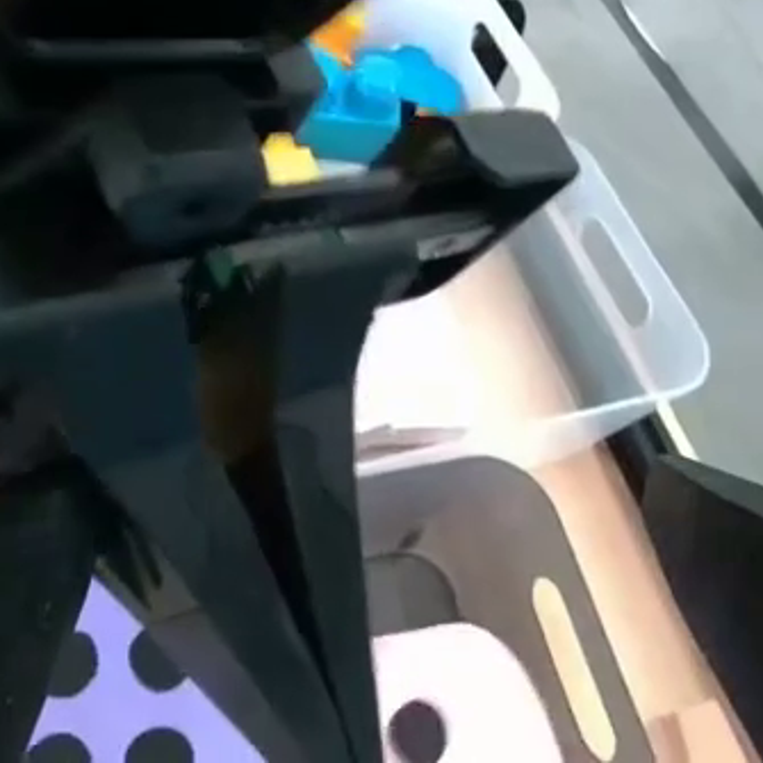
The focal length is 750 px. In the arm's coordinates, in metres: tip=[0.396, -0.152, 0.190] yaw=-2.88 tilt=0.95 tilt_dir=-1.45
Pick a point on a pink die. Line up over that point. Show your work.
Pink die: pixel (458, 695)
Going straight down, the gripper lands at: (376, 491)
Error right in the image ≈ 0.055 m
Error up in the image ≈ -0.010 m
Image right, in the arm's axes = (cos(yaw), sin(yaw)) = (cos(-2.88), sin(-2.88)) = (-0.966, -0.259)
Image up, in the arm's axes = (-sin(yaw), cos(yaw)) = (0.259, -0.966)
Move = error right × image right + error up × image up = 0.055 × (-0.966, -0.259) + (-0.010) × (0.259, -0.966) = (-0.056, -0.005) m
New position = tip + move = (0.396, -0.152) + (-0.056, -0.005) = (0.340, -0.157) m
Distance to move = √((-0.056)² + (-0.005)²) = 0.056 m
Lined up before the move (within 0.02 m)? 0.056 ≥ 0.02, so no
